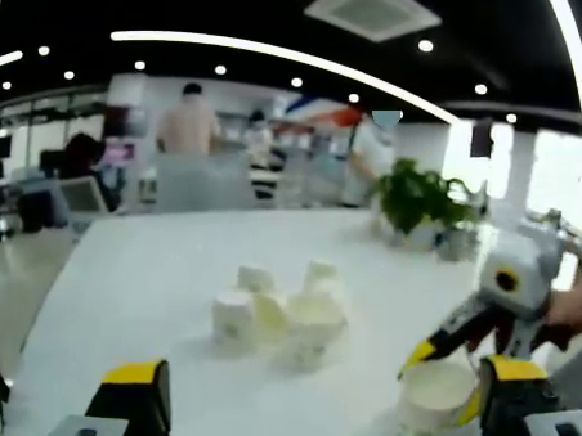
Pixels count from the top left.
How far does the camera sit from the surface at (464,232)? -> 77.9 centimeters
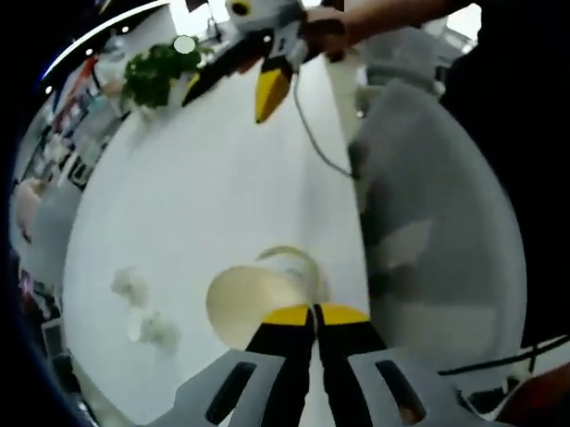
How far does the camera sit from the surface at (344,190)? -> 30.3 centimeters
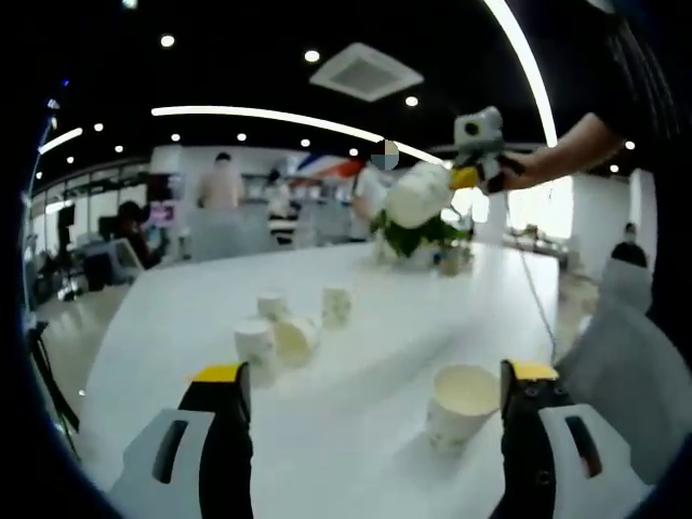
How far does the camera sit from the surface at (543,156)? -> 28.4 centimeters
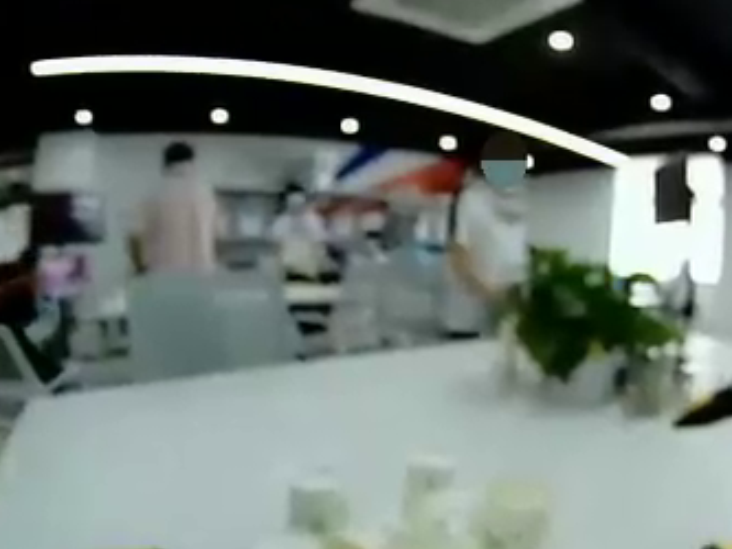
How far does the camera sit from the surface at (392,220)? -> 517.1 centimeters
